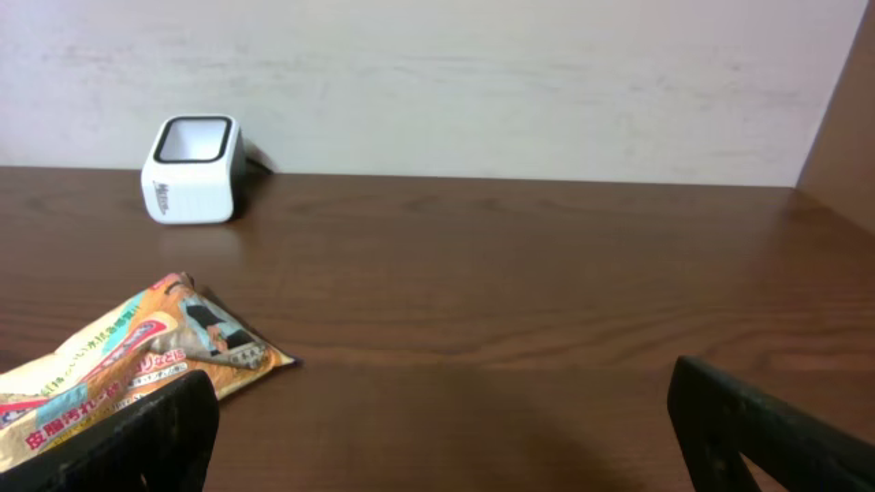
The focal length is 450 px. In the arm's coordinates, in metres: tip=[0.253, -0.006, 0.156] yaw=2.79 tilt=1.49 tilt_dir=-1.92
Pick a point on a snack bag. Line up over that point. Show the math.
Snack bag: at (168, 334)
Where the gripper would land: below the image
Error right in the image ≈ -0.165 m
Error up in the image ≈ 0.149 m
Image right, in the arm's axes = (cos(yaw), sin(yaw)) = (cos(2.79), sin(2.79)) = (-0.939, 0.344)
Image up, in the arm's axes = (-sin(yaw), cos(yaw)) = (-0.344, -0.939)
Move = error right * image right + error up * image up = -0.165 * (-0.939, 0.344) + 0.149 * (-0.344, -0.939) = (0.104, -0.197) m
Goal = tip + move = (0.253, -0.006) + (0.104, -0.197) = (0.357, -0.203) m
Distance to move = sqrt(0.104^2 + (-0.197)^2) = 0.223 m
Lined up already (within 0.02 m)? 0.223 >= 0.02, so no
